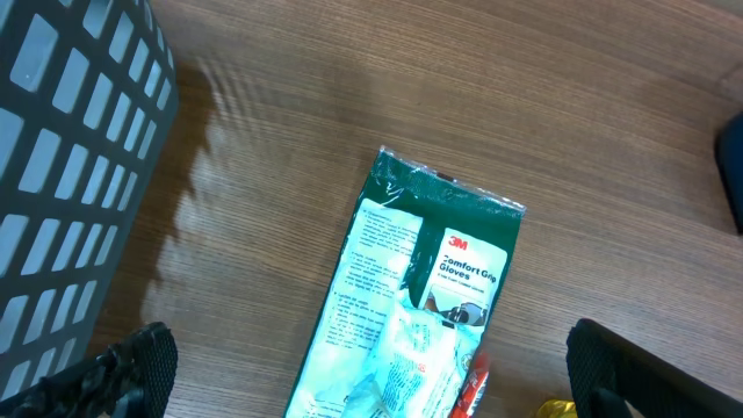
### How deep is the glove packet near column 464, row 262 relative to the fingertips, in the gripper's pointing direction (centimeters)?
Around 18.2 cm.

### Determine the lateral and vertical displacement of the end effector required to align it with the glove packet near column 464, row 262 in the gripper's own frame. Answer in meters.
Right: 0.074 m, then down: 0.099 m.

